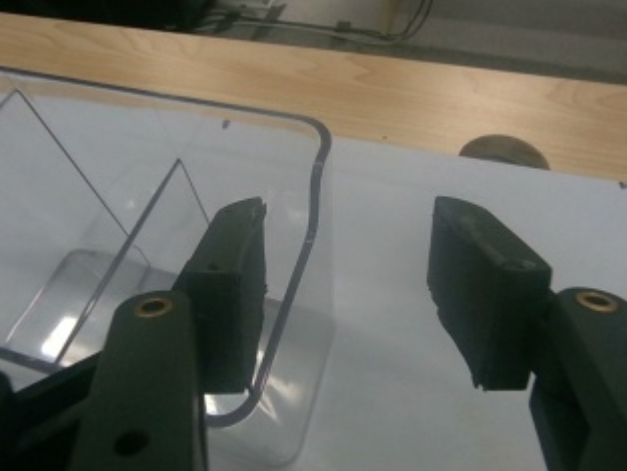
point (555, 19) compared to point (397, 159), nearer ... Point (397, 159).
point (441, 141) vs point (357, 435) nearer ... Point (357, 435).
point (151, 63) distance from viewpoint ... 12.3 inches.
